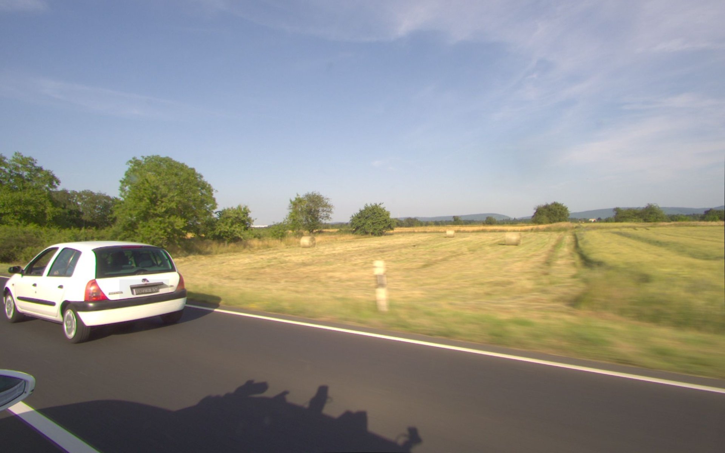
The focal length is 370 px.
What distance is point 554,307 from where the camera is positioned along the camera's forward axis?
8.97 meters

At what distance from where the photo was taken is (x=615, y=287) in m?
7.95

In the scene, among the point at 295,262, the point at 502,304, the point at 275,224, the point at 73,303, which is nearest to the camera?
the point at 73,303

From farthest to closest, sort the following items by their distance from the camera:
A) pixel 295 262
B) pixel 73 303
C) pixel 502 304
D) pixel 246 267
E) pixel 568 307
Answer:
pixel 295 262 > pixel 246 267 > pixel 502 304 > pixel 568 307 > pixel 73 303

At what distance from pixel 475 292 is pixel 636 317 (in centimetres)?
474

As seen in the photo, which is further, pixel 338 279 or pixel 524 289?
pixel 338 279

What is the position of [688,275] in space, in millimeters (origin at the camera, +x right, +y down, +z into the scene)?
(9327, 1148, 10619)

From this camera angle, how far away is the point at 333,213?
73104mm

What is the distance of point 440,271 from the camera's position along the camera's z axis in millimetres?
17930

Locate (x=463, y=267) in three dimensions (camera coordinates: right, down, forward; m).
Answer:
(5.30, 1.75, 19.50)

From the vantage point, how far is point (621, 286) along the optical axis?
860cm

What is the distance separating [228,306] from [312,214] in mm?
66000

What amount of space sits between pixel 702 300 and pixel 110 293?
11.0 m

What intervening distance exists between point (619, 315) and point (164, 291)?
8.57 m

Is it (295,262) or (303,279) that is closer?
(303,279)

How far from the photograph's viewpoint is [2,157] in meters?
32.0

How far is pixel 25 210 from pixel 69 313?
37.1 metres

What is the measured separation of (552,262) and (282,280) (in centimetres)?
1549

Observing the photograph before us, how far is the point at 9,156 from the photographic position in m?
33.1

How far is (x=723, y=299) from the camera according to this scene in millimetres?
8033

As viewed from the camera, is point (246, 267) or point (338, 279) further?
point (246, 267)

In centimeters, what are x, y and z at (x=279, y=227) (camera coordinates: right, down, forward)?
(-1137, -73, 5076)

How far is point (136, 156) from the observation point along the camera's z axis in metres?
43.4
